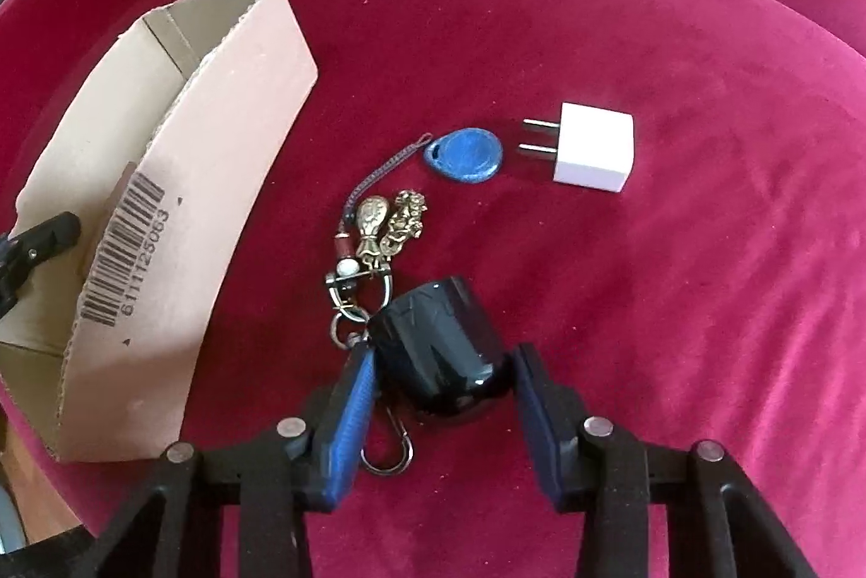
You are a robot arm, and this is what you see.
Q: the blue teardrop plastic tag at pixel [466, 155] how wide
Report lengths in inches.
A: Roughly 1.4 in
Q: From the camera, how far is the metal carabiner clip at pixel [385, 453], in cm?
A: Roughly 12.9 cm
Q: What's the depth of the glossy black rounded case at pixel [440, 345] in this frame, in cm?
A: Roughly 10.9 cm
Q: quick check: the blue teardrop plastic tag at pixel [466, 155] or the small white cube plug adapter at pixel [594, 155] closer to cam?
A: The small white cube plug adapter
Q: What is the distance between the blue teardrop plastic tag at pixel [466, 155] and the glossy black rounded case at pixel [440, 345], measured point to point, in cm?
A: Roughly 8.7 cm
